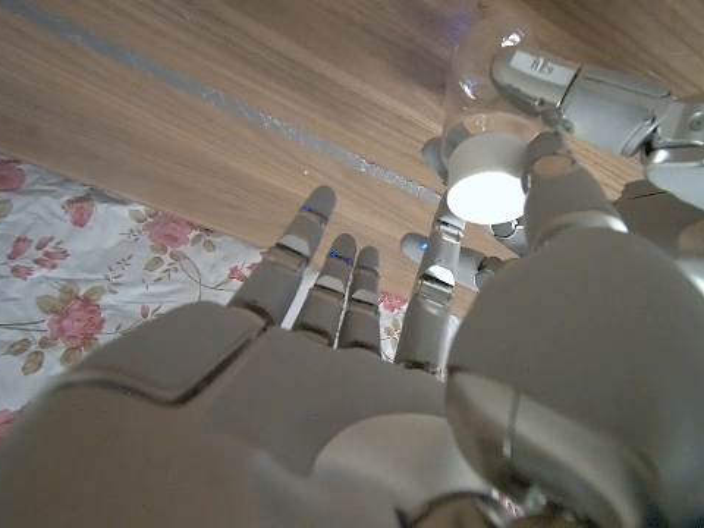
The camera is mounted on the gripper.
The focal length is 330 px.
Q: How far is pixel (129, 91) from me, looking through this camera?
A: 34.4 cm
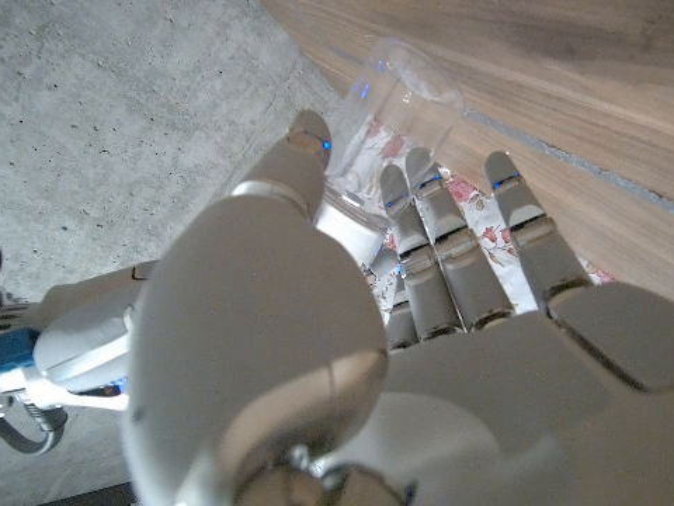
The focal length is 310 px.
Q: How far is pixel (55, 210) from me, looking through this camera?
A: 69.6 cm
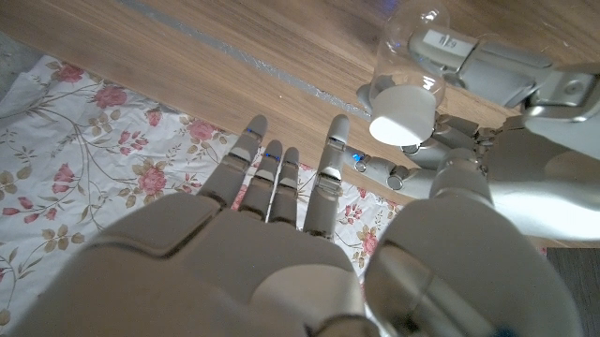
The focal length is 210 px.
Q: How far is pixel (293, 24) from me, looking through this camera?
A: 24.8 cm
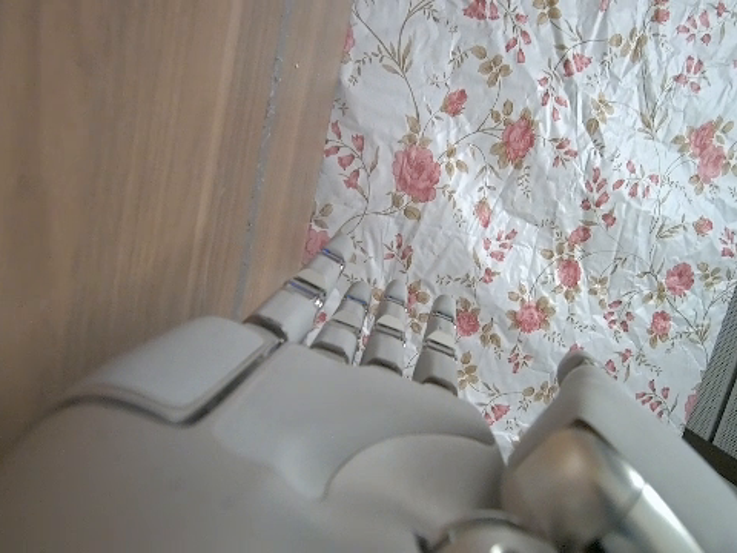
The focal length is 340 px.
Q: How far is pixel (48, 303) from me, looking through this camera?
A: 12.3 cm
